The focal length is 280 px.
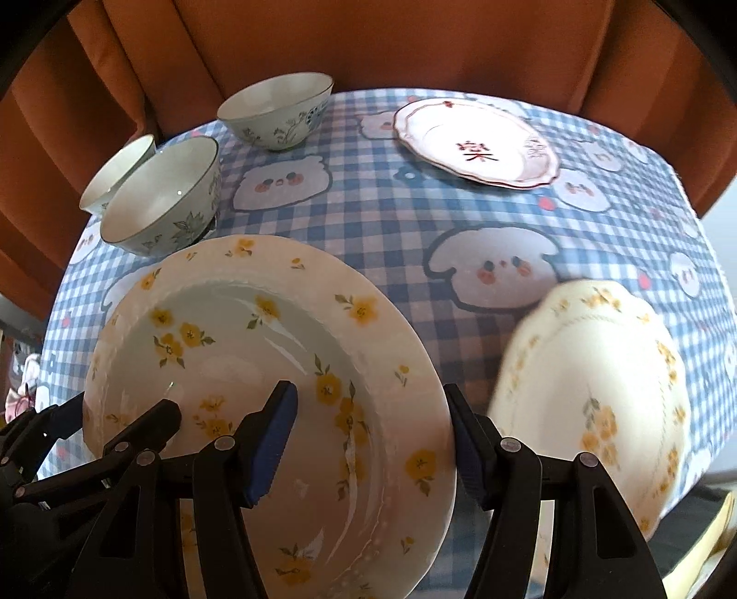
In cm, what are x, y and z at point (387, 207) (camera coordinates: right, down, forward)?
(1.8, -9.0, 22.4)

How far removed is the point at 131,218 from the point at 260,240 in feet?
0.631

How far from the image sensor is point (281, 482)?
0.113 meters

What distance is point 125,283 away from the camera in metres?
0.211

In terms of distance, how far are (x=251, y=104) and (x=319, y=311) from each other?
300mm

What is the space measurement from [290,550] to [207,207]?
8.99 inches

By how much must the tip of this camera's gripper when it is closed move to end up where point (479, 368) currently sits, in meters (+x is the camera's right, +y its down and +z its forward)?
(0.071, -0.003, 0.039)

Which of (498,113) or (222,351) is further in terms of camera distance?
(498,113)

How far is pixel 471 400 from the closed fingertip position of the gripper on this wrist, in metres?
0.072

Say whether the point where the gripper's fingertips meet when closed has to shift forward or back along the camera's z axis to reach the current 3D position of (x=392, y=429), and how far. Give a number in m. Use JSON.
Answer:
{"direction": "back", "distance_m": 0.040}

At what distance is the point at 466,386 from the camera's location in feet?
0.538

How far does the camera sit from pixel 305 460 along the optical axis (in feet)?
0.371

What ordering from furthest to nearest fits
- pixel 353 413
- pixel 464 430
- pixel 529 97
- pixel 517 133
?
pixel 529 97, pixel 517 133, pixel 353 413, pixel 464 430

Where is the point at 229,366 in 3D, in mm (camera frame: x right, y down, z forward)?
(-68, 25, 128)

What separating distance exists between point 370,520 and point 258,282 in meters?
0.103

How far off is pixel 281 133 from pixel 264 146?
0.028 metres

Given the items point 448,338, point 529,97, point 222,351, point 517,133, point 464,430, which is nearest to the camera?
point 464,430

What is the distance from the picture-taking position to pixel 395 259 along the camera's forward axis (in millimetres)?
202

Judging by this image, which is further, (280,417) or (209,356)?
(209,356)

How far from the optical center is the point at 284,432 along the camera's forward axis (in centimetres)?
9.6

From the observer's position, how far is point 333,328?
10.3cm

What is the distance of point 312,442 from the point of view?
0.114 meters

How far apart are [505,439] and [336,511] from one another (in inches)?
3.02

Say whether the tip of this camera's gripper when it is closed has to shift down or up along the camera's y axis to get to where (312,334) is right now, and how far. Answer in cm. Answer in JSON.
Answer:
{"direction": "up", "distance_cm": 2.9}

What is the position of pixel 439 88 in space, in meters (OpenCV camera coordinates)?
(0.111, -0.345, 0.317)

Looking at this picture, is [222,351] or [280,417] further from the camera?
[222,351]

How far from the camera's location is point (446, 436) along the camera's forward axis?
8.7 centimetres
